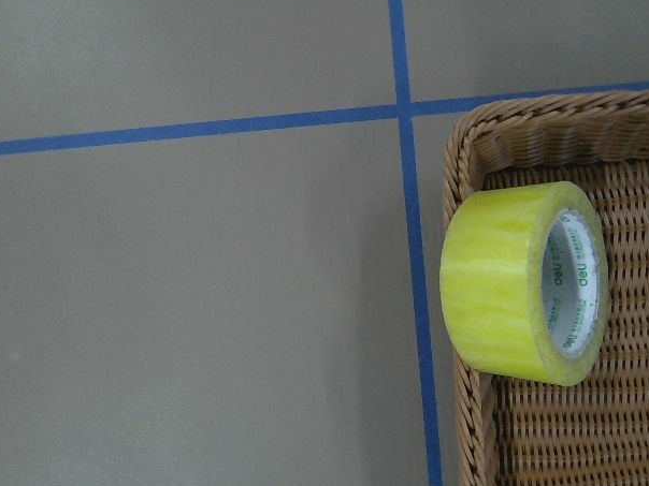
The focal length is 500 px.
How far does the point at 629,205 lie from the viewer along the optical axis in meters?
0.345

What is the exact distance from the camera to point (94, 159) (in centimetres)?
37.0

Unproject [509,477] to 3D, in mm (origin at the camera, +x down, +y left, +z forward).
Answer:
(160, -126, 340)

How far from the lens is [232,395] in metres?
0.366

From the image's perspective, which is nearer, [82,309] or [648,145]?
[648,145]

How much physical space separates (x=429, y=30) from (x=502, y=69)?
60mm

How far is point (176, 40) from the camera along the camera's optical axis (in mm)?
368

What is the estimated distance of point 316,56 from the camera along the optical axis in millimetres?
366

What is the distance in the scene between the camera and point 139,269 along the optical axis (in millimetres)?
369

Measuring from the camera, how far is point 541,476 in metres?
0.338

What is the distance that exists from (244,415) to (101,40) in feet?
0.980

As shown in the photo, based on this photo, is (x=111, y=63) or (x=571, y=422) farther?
(x=111, y=63)

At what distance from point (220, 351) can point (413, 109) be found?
0.742 feet

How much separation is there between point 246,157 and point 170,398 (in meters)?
0.187

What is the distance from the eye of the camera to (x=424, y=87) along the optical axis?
1.193 ft

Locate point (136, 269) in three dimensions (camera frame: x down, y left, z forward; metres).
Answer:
(0.020, 0.139, 0.369)

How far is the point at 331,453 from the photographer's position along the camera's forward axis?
362 mm

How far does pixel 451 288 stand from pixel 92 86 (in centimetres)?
29.7

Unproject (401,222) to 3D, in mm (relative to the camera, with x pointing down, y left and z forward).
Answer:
(-15, -56, 363)

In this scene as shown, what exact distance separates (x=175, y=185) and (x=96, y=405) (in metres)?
0.174
